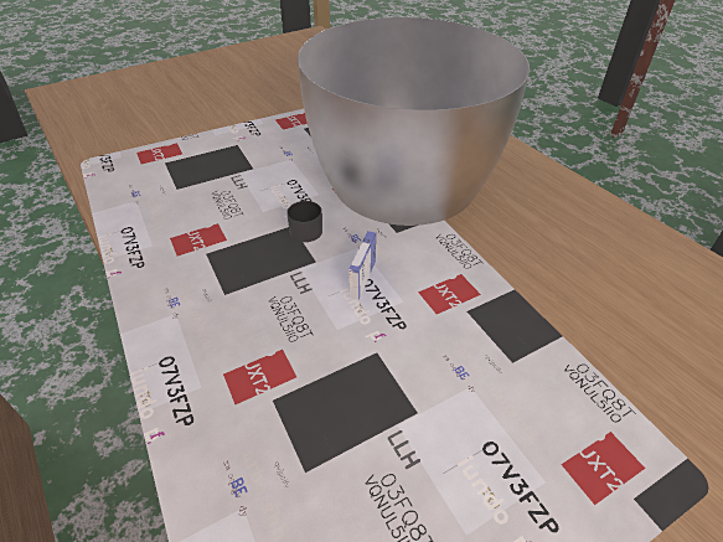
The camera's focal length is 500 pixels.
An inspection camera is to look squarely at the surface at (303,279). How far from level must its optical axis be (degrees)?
90 degrees
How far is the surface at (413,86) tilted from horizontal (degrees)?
79 degrees
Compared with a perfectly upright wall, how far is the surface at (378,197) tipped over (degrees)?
16 degrees
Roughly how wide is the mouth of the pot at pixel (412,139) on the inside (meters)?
0.243 m
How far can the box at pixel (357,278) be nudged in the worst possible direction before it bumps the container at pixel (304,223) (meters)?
0.064 m
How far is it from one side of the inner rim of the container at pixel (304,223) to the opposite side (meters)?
0.036 m
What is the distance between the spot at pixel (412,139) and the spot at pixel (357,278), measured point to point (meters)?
0.139 m
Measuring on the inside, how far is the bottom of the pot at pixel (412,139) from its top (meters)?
0.158 m
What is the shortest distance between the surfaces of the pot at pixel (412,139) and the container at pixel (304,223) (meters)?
0.032 m
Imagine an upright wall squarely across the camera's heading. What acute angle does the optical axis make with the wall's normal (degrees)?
45 degrees
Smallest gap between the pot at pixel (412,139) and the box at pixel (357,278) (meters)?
0.049 m
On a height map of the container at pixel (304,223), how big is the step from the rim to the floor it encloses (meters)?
0.026 m
